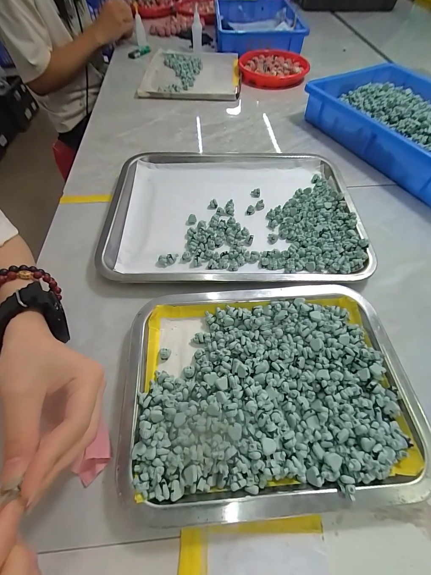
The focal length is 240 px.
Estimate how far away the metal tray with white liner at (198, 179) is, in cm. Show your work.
Opposite edges: (94, 256), (376, 257)
True size ≈ 42.3 cm
Size in the image = √((376 - 94)² + (257 - 256)²) = 282 px
Depth = focal length · true size / size in the image = 240 · 42.3 / 282 = 36.0 cm
